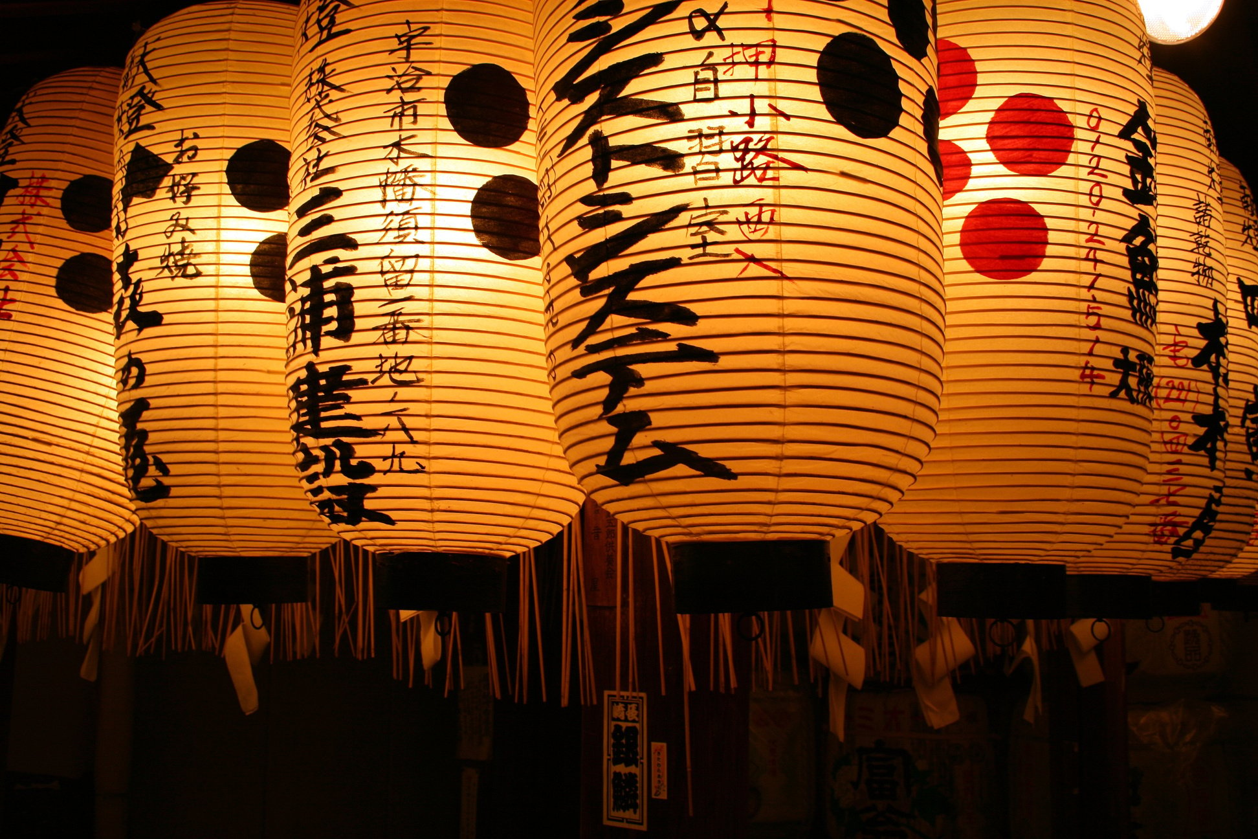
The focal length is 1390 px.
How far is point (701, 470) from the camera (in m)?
1.604
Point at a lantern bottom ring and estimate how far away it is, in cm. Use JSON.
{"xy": [751, 576], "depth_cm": 164.0}
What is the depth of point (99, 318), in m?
2.292
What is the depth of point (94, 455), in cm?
224.8
